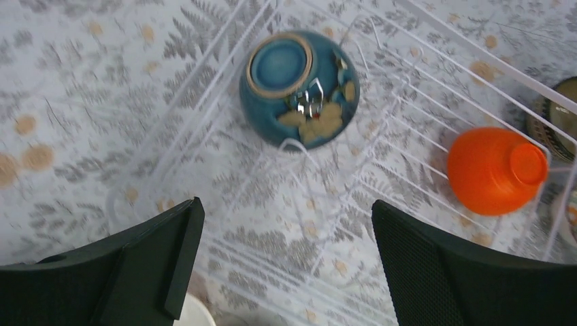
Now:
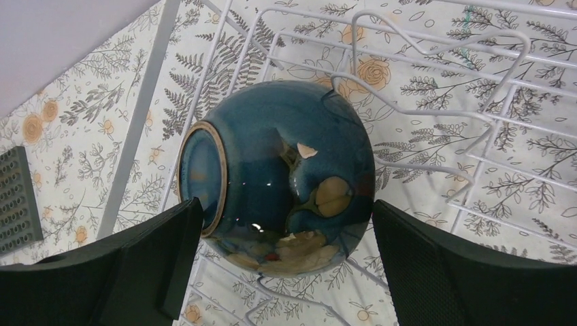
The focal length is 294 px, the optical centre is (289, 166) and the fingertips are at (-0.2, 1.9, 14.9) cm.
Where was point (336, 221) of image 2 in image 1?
[349, 103]
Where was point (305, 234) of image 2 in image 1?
[337, 105]
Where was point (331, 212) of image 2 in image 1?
[349, 96]
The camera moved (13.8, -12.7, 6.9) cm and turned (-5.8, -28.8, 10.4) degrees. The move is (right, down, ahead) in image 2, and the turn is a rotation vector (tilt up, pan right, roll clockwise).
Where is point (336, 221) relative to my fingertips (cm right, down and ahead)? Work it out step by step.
Match in image 1: (349, 103)
Lens distortion: small
Corrected for the turn = (349, 103) rotated by (5.8, 28.8, -10.4) degrees = (522, 19)
Shift in y = 19 - 221 = -202 px
Pixels from centre = 19 - 166 = -147 px
Depth = (focal length × move down - pixels from centre × move ahead) / shift = (294 × (-12.7) - (-147) × 6.9) / (-202) = (-3733.8 - (-1014.3)) / (-202) = -2719.5 / (-202) = 13.5 cm
Right of the camera = (x - centre x) × depth / focal length = (336 - 289) × 13.5 / 294 = 2.2 cm
Down from the camera = (y - centre y) × depth / focal length = (221 - 166) × 13.5 / 294 = 2.5 cm
Offset = (right, down, depth) - fingertips = (2.2, 2.5, 13.5) - (-0.2, 1.9, 14.9) = (2.4, 0.6, -1.4) cm
Would closing now pinch that exact spot? maybe
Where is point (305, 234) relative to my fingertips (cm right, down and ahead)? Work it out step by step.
Match in image 1: (337, 105)
Lens distortion: small
Corrected for the turn = (337, 105) rotated by (5.8, 28.8, -10.4) degrees = (503, 28)
Shift in y = 28 - 234 = -206 px
Pixels from centre = 28 - 166 = -138 px
Depth = (focal length × move down - pixels from centre × move ahead) / shift = (294 × (-12.7) - (-138) × 6.9) / (-206) = (-3733.8 - (-952.2)) / (-206) = -2781.6 / (-206) = 13.5 cm
Right of the camera = (x - centre x) × depth / focal length = (305 - 289) × 13.5 / 294 = 0.7 cm
Down from the camera = (y - centre y) × depth / focal length = (234 - 166) × 13.5 / 294 = 3.1 cm
Offset = (right, down, depth) - fingertips = (0.7, 3.1, 13.5) - (-0.2, 1.9, 14.9) = (0.9, 1.2, -1.4) cm
Would closing now pinch that exact spot? yes
